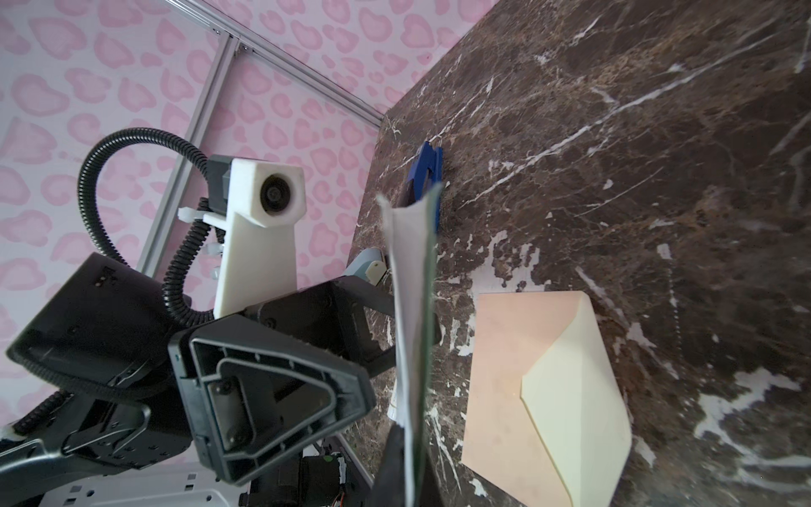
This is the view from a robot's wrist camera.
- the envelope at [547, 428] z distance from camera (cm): 23
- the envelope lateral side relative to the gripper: right
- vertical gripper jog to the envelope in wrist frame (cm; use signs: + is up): -13
